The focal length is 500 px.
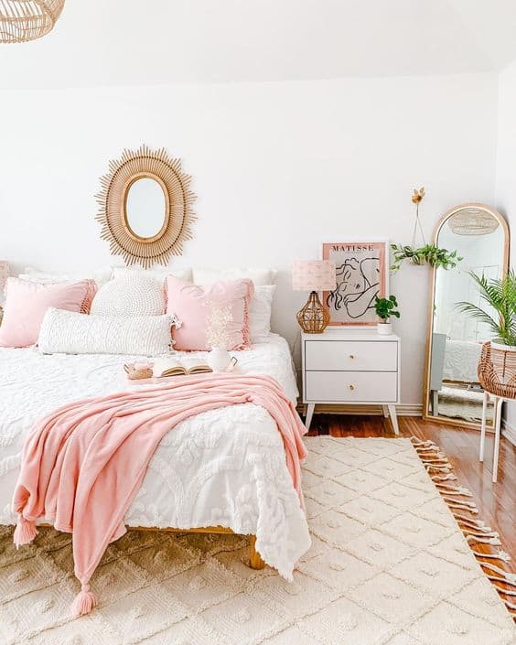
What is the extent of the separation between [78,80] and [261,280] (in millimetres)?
2041

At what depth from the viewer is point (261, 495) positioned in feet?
5.40

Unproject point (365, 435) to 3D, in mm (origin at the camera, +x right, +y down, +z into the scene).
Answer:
(709, 748, 3305)

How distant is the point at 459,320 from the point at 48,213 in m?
3.20

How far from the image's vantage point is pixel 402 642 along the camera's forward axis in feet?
4.94

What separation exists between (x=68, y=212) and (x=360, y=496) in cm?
301

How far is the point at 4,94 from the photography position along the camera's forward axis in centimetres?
390

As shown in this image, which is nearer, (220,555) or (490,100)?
(220,555)

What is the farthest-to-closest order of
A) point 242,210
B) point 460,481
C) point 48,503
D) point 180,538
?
1. point 242,210
2. point 460,481
3. point 180,538
4. point 48,503

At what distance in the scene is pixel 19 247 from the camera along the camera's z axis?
400cm

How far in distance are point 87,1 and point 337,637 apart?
141 inches

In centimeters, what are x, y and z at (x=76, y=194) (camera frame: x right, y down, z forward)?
(-141, -100, 390)

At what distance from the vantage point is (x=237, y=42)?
3348 mm

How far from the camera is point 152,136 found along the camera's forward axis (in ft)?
12.5

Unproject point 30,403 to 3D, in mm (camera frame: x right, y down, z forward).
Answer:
(-882, 312, 1944)

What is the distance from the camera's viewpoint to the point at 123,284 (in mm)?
3320

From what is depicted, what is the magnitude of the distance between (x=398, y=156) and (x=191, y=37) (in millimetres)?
1638

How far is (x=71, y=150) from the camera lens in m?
3.88

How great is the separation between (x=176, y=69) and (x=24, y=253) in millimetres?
1843

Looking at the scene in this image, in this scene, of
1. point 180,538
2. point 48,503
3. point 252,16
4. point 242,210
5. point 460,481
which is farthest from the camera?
point 242,210

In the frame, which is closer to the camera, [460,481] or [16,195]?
[460,481]

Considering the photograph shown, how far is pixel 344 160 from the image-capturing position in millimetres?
3652

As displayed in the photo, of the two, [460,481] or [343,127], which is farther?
[343,127]
